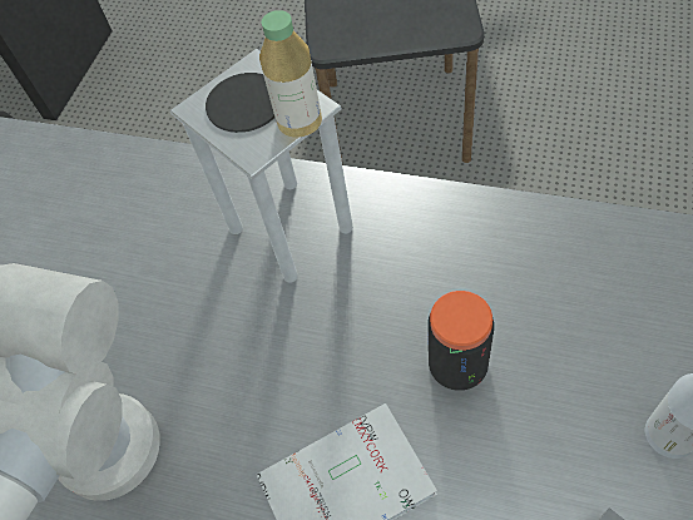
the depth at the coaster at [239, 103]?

83.7cm

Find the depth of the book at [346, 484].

82.8cm

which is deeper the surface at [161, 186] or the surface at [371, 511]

the surface at [161, 186]

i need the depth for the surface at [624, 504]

80.1cm

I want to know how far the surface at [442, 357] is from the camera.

81.9cm

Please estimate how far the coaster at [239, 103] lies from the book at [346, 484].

46.5cm

